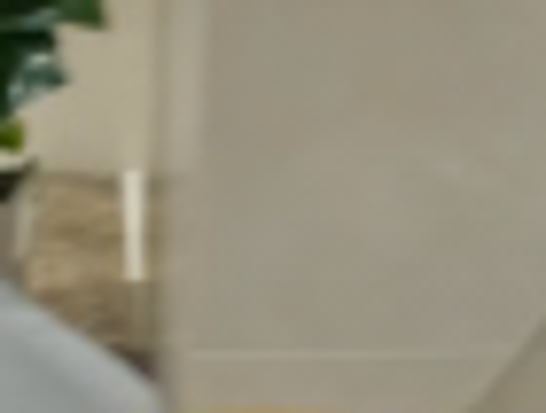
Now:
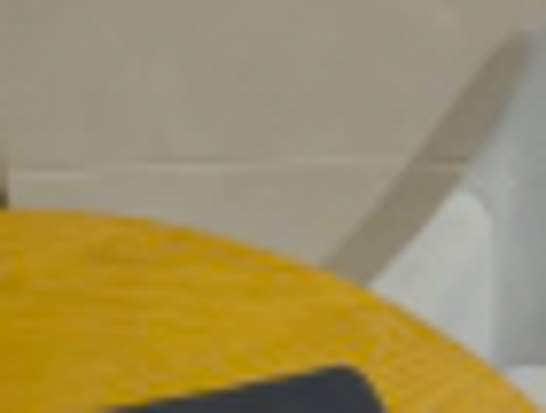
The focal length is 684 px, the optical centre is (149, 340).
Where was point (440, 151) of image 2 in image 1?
[544, 339]
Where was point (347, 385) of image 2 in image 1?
out of view
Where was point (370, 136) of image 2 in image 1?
[493, 327]
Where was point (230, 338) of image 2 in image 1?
out of view
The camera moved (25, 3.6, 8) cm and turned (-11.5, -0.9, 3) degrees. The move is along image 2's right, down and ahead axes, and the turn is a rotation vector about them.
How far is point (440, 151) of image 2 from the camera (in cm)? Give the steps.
Same point in image 1: (544, 339)
Lens distortion: too large to triangulate
Depth ≈ 89.2 cm
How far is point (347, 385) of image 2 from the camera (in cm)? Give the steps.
Same point in image 1: out of view, so can't triangulate
Depth ≈ 34.7 cm
